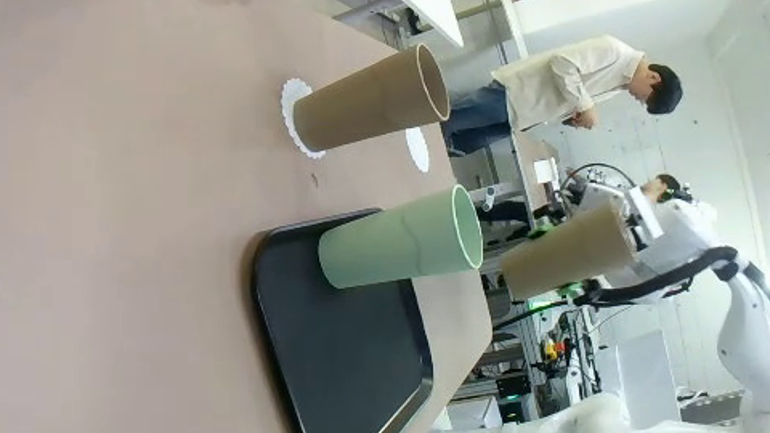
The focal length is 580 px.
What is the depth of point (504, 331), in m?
2.655
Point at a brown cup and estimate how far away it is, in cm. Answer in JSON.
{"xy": [397, 93], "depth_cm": 55.9}
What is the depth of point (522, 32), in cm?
372.6
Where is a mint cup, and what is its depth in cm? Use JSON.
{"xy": [429, 236], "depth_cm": 55.0}
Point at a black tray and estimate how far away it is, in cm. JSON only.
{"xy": [350, 348], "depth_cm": 62.9}
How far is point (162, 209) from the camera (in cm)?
40.2
